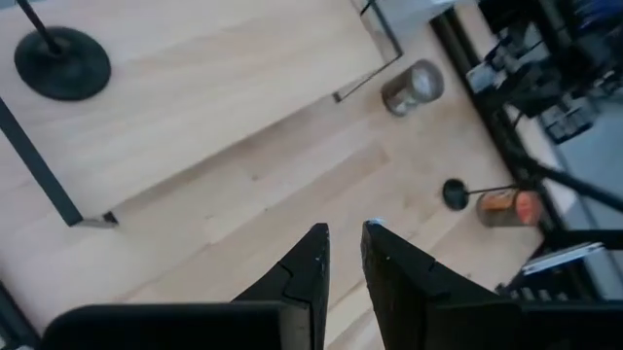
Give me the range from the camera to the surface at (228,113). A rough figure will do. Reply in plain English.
The camera is separated from the surface at (228,113) by 34 cm.
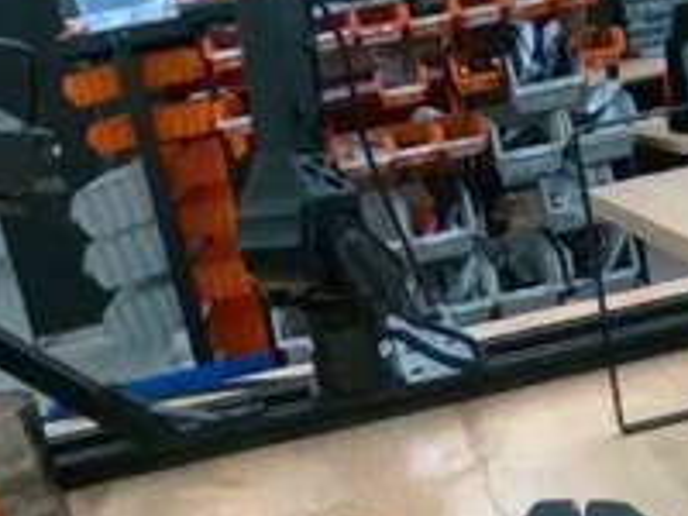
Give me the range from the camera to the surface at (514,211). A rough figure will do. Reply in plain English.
The camera is separated from the surface at (514,211) by 252 cm.
